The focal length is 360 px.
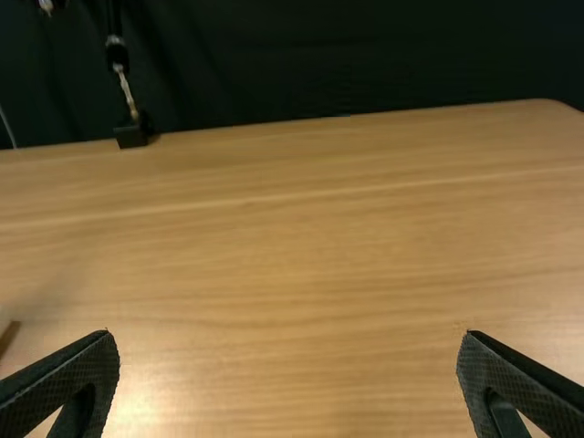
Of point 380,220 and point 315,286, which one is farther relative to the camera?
point 380,220

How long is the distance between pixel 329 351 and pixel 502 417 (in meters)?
0.178

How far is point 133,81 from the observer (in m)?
0.665

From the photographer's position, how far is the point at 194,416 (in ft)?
0.725

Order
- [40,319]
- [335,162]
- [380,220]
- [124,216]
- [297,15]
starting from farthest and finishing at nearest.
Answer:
[297,15]
[335,162]
[124,216]
[380,220]
[40,319]

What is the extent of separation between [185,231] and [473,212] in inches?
11.80

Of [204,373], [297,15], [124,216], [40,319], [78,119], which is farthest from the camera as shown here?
[78,119]

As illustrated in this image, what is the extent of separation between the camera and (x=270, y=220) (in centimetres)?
38.0

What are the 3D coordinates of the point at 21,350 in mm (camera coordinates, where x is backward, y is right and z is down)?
(-273, -206, 102)

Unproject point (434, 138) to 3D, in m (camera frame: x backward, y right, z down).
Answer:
(-0.504, 0.212, -0.118)

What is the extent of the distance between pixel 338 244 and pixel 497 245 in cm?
14.4

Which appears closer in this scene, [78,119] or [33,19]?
[33,19]

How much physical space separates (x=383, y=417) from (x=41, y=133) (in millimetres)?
808

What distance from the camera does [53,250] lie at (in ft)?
1.215

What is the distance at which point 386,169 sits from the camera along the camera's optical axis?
44.4cm

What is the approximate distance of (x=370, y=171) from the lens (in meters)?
0.446

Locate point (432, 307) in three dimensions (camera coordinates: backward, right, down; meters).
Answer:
(-0.273, 0.113, 0.067)

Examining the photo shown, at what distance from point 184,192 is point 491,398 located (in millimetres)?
409

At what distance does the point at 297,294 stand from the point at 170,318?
4.12 inches

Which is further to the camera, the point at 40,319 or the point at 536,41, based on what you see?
the point at 536,41

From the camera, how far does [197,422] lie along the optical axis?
0.218 meters

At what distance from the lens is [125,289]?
316mm

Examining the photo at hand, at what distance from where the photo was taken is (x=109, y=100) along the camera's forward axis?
0.670 m
